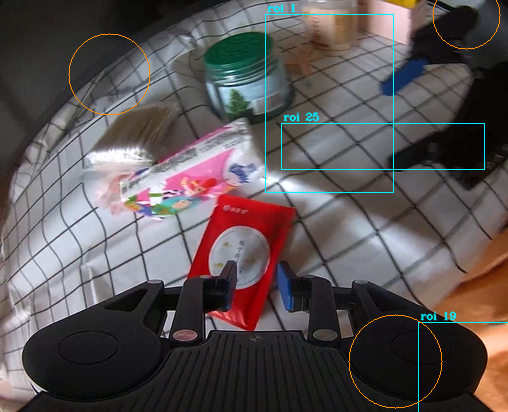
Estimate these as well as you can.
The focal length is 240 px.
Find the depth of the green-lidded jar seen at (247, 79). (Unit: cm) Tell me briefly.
Its depth is about 17.7 centimeters.
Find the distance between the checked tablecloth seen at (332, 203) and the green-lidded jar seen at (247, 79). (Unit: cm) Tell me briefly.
I get 12.3 centimeters.
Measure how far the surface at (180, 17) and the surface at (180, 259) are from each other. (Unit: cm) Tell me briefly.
I get 33.0 centimeters.
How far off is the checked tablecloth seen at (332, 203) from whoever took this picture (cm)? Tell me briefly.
Maybe 18.0 centimeters.
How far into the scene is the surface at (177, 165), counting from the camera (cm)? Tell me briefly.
The surface at (177, 165) sits about 15.4 centimeters away.
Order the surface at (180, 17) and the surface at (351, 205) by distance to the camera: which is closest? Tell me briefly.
The surface at (351, 205) is the nearer one.
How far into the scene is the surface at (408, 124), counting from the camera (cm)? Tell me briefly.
About 20.0 centimeters.
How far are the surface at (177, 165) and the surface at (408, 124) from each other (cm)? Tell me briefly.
Close to 22.6 centimeters.
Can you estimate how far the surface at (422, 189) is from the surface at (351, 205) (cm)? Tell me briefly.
Best guess: 7.2 centimeters.
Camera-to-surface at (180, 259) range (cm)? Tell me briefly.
Roughly 18.9 centimeters.
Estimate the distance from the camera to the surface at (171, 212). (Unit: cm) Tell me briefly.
That's 19.8 centimeters.
